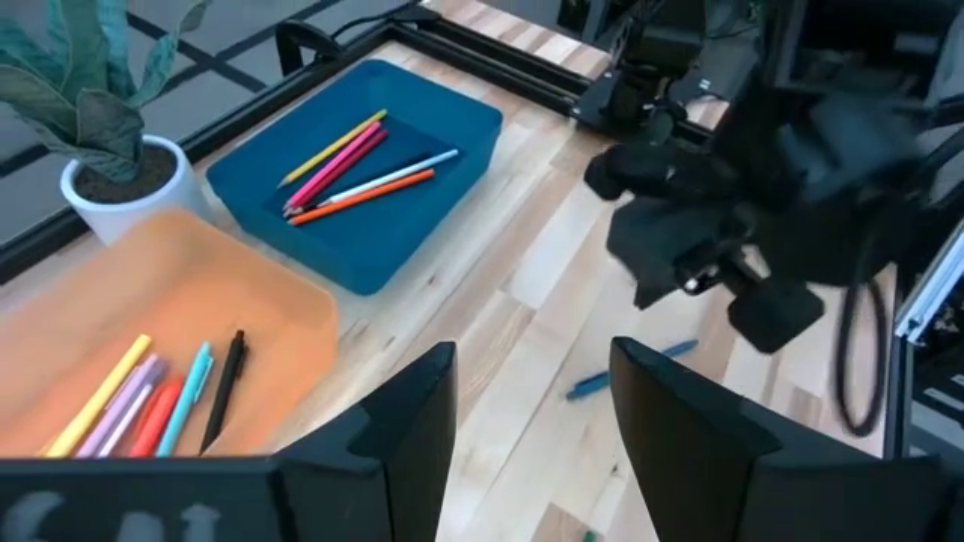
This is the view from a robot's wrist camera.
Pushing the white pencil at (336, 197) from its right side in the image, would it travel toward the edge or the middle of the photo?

the edge

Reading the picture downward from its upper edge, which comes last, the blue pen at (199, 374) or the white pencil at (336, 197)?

the blue pen

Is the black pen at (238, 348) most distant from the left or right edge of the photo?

right

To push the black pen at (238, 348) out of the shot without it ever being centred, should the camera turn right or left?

right

